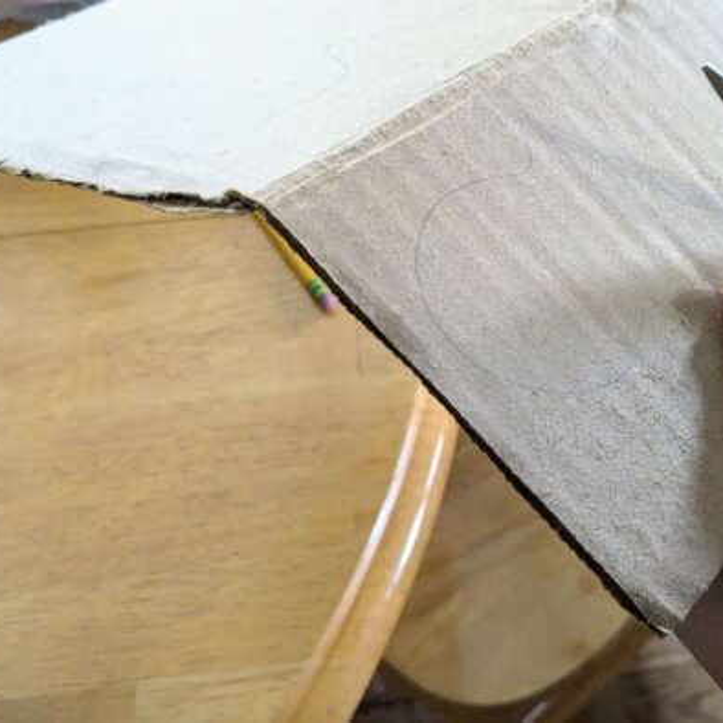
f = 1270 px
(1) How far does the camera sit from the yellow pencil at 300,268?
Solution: approximately 48.5 cm
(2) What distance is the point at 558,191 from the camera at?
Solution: approximately 33.9 cm
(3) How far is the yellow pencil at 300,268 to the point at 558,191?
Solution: approximately 17.4 cm
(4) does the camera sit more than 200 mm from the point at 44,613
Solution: yes
